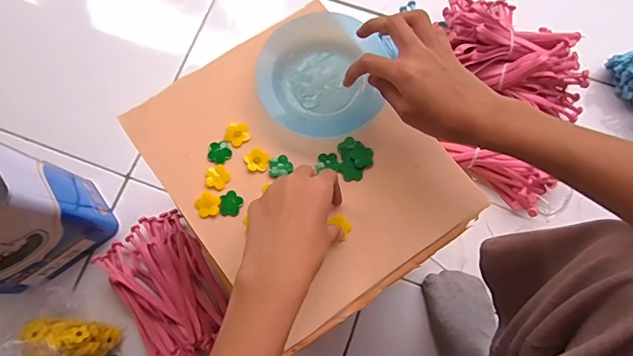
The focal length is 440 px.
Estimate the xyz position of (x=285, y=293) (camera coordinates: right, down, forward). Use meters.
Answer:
(-0.020, 0.075, 0.291)

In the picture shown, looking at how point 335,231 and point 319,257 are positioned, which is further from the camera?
point 335,231

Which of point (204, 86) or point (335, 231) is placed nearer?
point (335, 231)

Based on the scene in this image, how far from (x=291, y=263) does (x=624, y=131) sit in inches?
26.35

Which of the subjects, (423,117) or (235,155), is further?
(235,155)

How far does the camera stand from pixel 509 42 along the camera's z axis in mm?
625

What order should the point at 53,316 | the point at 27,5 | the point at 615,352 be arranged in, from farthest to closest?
the point at 27,5 > the point at 53,316 > the point at 615,352

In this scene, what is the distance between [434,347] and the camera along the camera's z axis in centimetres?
61.2

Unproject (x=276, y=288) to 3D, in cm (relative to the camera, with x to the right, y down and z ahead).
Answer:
(-2.6, 7.2, 29.1)

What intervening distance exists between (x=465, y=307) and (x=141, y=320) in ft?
1.43

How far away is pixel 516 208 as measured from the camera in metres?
0.65

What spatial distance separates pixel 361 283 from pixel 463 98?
0.597 ft

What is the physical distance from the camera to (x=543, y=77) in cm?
61.8

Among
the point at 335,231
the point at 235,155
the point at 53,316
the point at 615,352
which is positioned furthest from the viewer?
the point at 53,316

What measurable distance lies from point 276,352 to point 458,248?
1.426 feet

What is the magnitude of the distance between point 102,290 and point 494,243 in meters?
0.54

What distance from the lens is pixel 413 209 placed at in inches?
16.25

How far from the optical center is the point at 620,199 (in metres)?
0.29

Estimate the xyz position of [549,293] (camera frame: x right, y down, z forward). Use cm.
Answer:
(19.0, 9.4, 36.2)

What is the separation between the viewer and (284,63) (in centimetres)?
44.5

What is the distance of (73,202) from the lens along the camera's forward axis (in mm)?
628

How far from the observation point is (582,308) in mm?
316

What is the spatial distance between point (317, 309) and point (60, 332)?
1.208 feet
